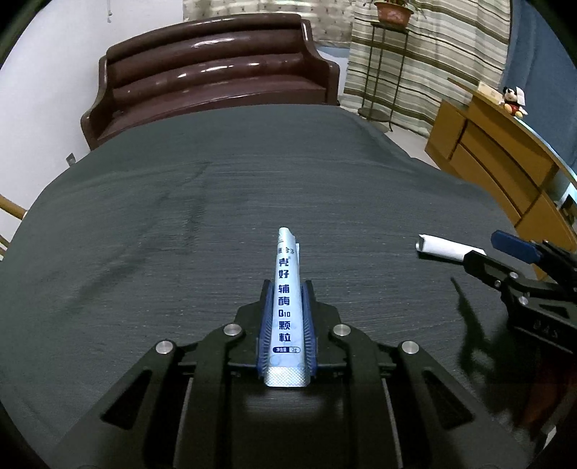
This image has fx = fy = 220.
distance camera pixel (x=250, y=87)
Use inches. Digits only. 51
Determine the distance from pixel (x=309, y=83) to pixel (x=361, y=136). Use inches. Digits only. 56
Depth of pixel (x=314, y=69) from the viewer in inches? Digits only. 54
